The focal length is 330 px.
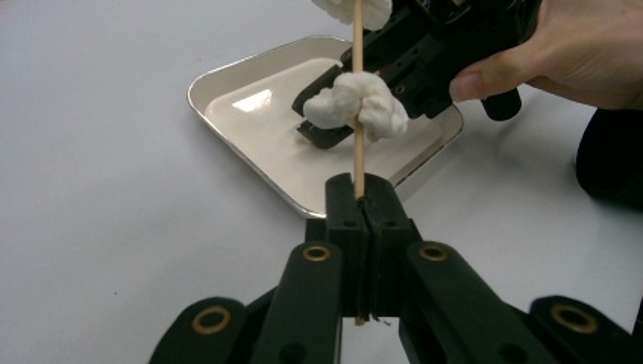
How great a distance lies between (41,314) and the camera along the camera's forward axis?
13.9 centimetres

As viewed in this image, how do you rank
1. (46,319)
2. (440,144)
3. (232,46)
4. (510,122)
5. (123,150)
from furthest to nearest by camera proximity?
(232,46), (510,122), (440,144), (123,150), (46,319)

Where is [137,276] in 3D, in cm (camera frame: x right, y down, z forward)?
(-8.7, 4.4, 15.3)

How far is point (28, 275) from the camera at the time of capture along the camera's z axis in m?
0.148

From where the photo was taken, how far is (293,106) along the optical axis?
23.1 centimetres

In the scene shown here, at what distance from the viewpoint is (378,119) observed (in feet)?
0.342

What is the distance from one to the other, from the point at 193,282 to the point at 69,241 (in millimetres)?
66

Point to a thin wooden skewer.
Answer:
(358, 143)

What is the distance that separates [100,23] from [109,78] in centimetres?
8.8

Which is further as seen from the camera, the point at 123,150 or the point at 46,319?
the point at 123,150

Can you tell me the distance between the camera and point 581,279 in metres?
0.179

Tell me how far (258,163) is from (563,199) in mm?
202

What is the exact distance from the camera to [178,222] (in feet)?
0.572

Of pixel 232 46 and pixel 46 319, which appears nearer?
pixel 46 319

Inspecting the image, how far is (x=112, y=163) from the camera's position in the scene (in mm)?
194

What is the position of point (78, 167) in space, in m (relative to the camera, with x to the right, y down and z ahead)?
(-0.141, -0.009, 0.189)

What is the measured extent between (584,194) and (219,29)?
1.071 ft

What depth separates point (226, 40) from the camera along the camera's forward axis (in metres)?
0.297
